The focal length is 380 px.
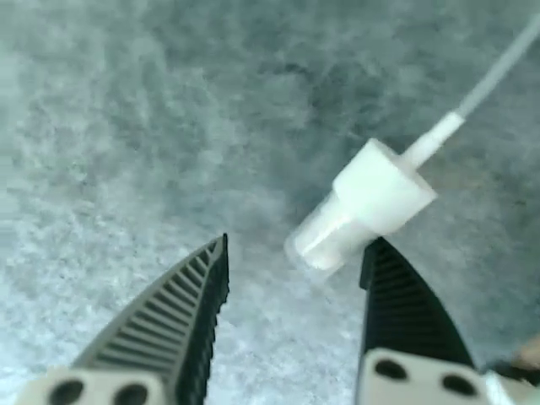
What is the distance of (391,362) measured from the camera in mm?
76

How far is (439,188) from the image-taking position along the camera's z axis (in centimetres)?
12.9

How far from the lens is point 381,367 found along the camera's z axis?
7.6 centimetres

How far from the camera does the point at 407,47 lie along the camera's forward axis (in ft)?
0.377

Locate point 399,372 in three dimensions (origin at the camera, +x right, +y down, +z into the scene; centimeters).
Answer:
(2.6, 3.3, 7.5)

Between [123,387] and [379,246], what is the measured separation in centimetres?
8.0

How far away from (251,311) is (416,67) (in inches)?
4.12

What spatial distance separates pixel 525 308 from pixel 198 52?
0.485ft

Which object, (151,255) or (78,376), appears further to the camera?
(151,255)

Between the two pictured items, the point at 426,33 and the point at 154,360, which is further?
the point at 426,33

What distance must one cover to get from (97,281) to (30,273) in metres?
0.026

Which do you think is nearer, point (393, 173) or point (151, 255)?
point (393, 173)

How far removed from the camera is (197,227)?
0.455ft

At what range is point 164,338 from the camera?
89 millimetres

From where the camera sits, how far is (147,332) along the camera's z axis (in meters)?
0.090

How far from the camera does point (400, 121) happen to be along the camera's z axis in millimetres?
122

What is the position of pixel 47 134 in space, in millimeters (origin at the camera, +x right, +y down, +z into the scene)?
(-74, -23, 128)
